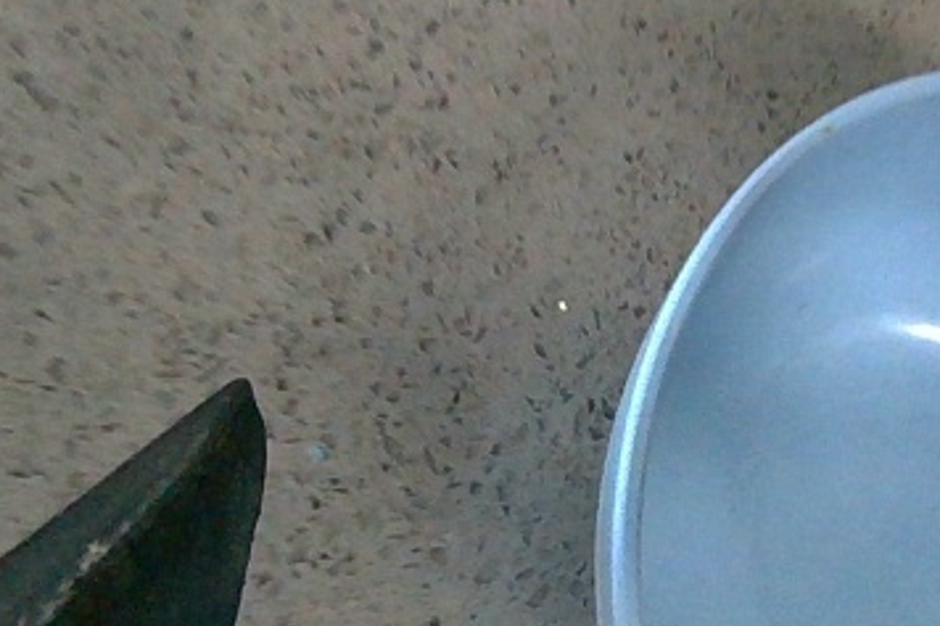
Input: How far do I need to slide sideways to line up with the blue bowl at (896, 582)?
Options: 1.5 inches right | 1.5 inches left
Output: 1.5 inches right
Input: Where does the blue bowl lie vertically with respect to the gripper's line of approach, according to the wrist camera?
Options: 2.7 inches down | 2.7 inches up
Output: 2.7 inches down
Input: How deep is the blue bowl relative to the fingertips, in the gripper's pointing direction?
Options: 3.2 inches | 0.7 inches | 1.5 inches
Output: 1.5 inches
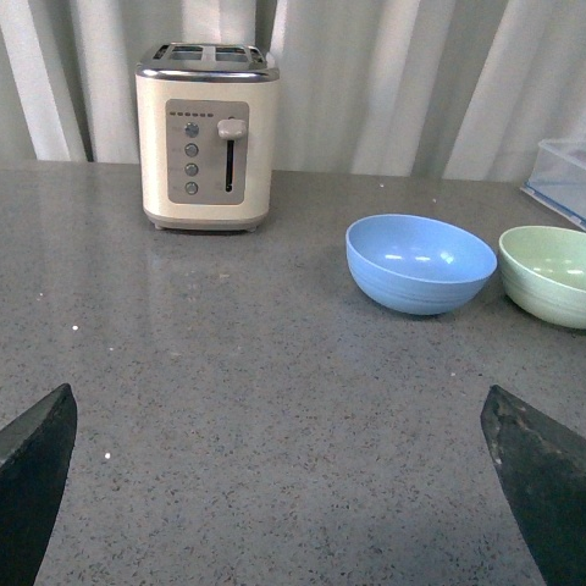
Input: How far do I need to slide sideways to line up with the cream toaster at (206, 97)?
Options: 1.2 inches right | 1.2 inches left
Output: 1.2 inches left
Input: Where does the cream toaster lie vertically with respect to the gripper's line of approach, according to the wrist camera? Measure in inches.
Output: 0.1 inches up.
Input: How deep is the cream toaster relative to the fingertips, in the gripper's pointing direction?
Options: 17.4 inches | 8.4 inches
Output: 17.4 inches
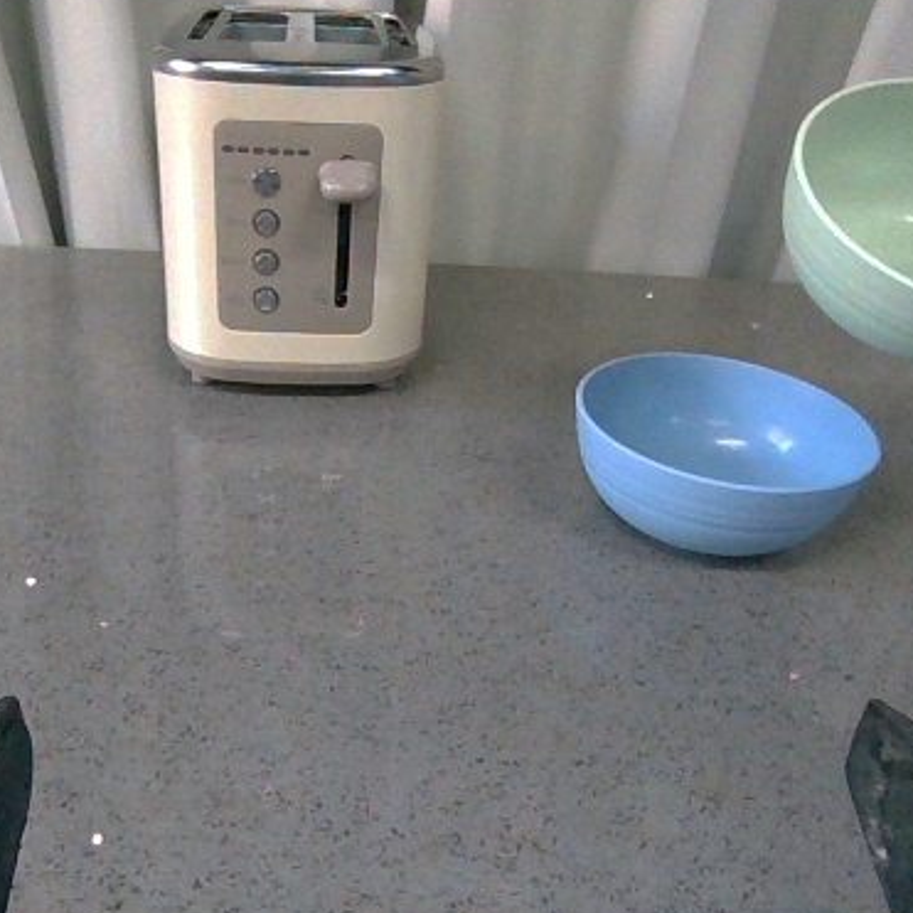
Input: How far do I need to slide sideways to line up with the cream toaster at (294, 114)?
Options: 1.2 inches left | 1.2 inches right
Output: 1.2 inches left
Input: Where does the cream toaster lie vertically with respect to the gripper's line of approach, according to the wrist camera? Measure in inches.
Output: 0.2 inches up.
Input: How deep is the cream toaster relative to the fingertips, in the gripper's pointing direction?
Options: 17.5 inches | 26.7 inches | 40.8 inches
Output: 17.5 inches
